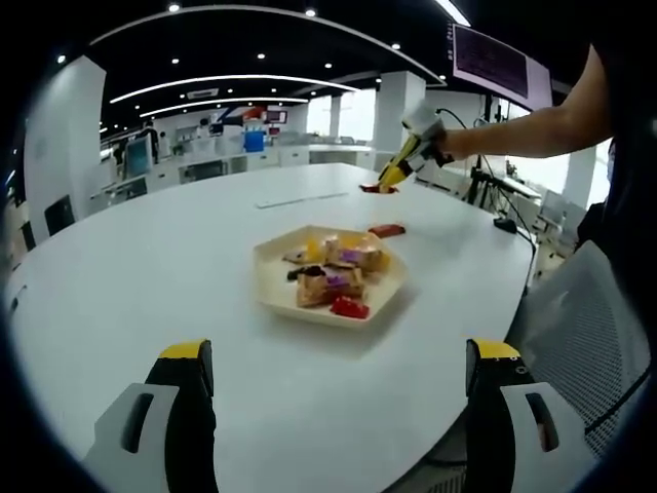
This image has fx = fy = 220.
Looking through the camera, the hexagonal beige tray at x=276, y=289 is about 0.269 metres away.
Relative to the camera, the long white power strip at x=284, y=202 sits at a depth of 0.577 metres.
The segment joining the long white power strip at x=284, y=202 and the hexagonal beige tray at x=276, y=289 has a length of 0.362 metres.
